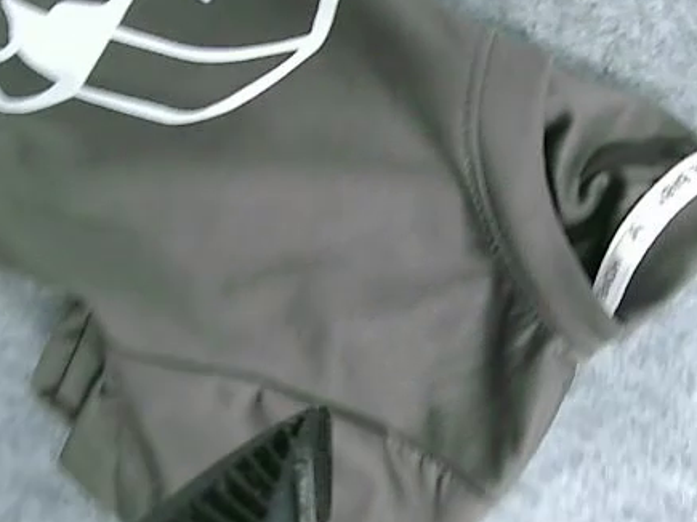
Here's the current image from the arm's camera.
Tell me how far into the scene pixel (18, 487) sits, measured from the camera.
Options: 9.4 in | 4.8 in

9.4 in

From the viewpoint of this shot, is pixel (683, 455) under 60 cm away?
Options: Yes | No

Yes

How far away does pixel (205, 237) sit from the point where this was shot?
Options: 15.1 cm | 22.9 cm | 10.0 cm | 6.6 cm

22.9 cm

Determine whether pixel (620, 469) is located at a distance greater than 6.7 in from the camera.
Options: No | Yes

Yes

